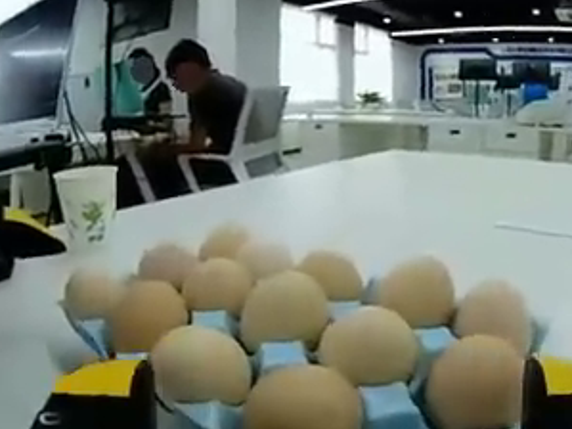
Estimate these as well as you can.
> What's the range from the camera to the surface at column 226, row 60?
About 418.0cm
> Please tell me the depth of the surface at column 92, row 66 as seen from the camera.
About 413.6cm
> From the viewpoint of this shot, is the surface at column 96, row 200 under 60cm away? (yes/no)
Yes
